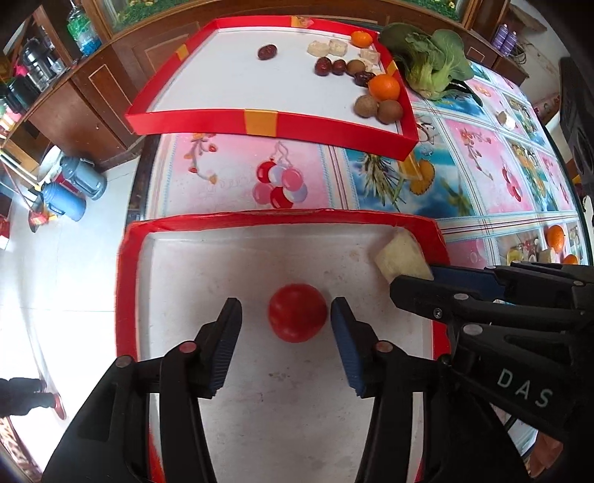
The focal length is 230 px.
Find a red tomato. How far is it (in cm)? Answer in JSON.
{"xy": [297, 312], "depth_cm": 11.0}
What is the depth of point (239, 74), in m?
0.201
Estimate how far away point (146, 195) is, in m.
0.161
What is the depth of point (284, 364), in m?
0.127
